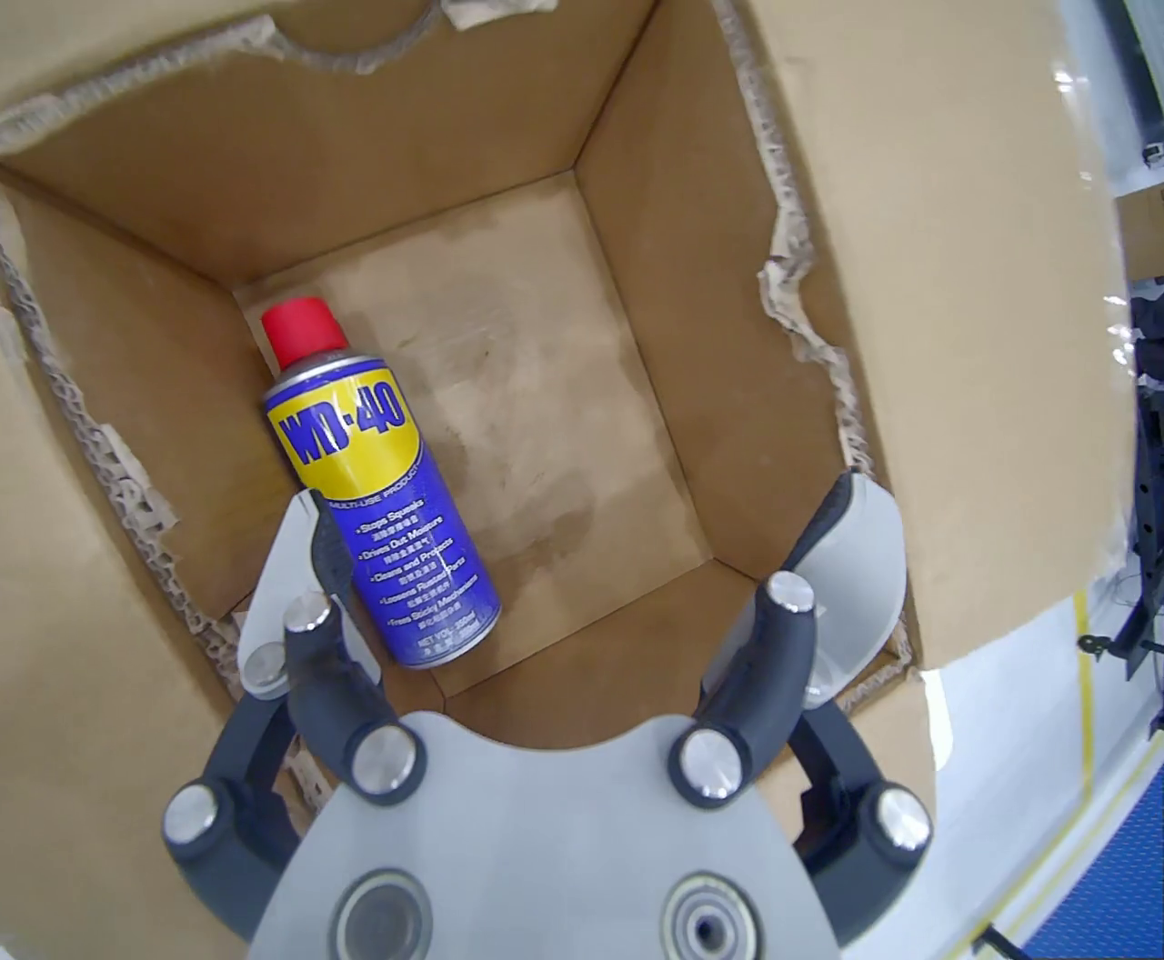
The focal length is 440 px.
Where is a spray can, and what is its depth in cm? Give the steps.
Pixel: (380, 491)
Opposite edges: (282, 302), (463, 654)
Span in pixels = sqrt((463 - 282)**2 + (654 - 302)**2) = 396 px
Actual span ~ 19.7 cm
Depth = focal length * actual span / span in pixels = 440 * 19.7 / 396 = 21.9 cm
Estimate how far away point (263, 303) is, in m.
0.243
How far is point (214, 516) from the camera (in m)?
0.141
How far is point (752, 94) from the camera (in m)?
0.141
